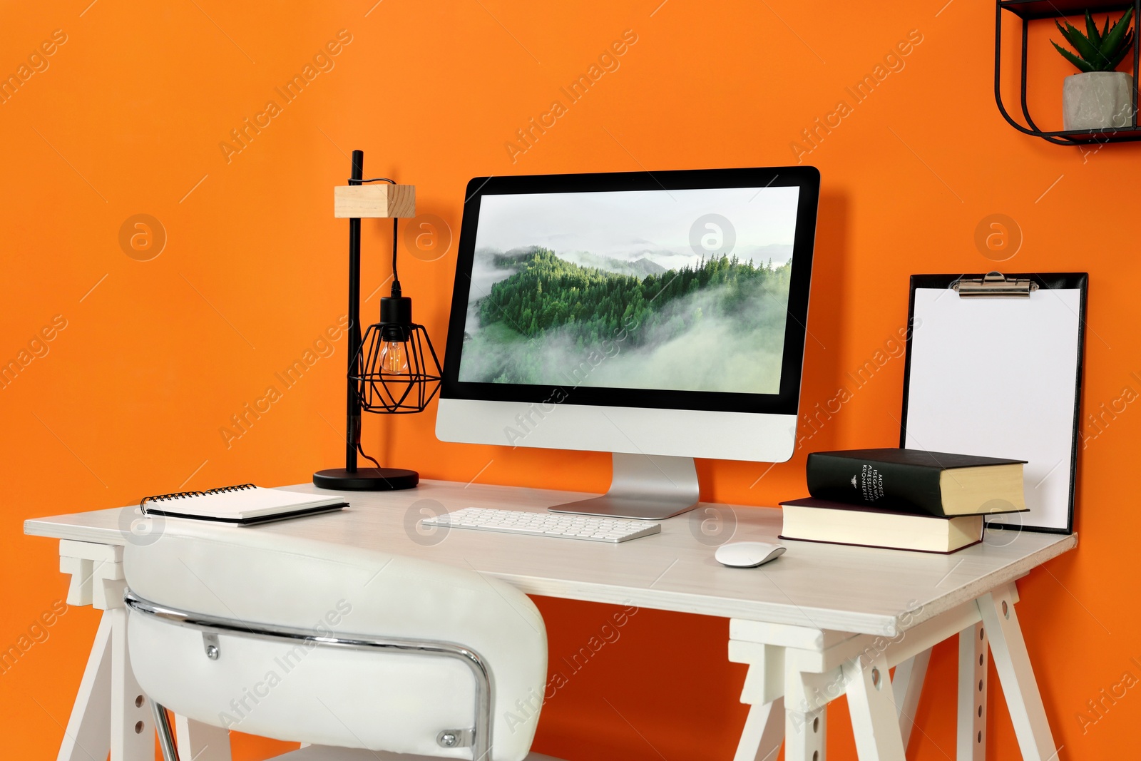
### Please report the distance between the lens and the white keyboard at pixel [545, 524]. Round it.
The camera is 1.96 metres from the white keyboard at pixel [545, 524].

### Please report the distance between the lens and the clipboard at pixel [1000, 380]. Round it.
The camera is 2.05 metres from the clipboard at pixel [1000, 380].

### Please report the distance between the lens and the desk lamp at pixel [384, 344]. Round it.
The camera is 2.41 metres from the desk lamp at pixel [384, 344].

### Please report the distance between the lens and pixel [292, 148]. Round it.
The camera is 2.65 metres from pixel [292, 148].

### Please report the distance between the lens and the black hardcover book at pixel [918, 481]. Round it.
The camera is 1.83 metres from the black hardcover book at pixel [918, 481].

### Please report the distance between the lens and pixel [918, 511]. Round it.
The camera is 1.84 metres from pixel [918, 511].

